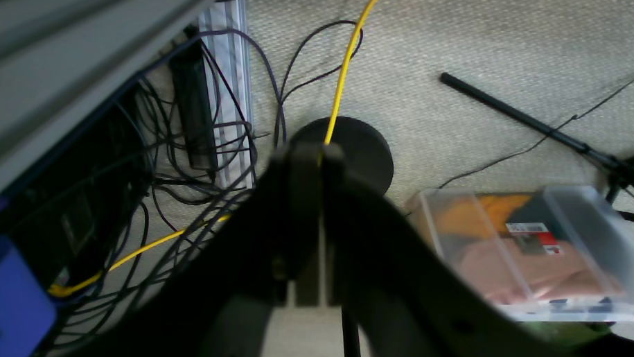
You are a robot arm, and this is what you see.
Does the point at (x=25, y=150) sit beyond the 3.3 inches mark from the camera? Yes or no?
yes

Which is the more distant of the point at (x=557, y=184) and the point at (x=519, y=277)?
point at (x=557, y=184)

does the point at (x=478, y=10) sit further than 30 inches away from the lens
Yes or no?
no

depth of the point at (x=488, y=224)
[inches] Digits only.
29.1

I'd like the distance from the camera to the point at (x=274, y=128). [inches] Digits only.
28.6

Could you work out the distance between the point at (x=25, y=150) and the point at (x=519, y=277), in inches? Digits only.
27.2

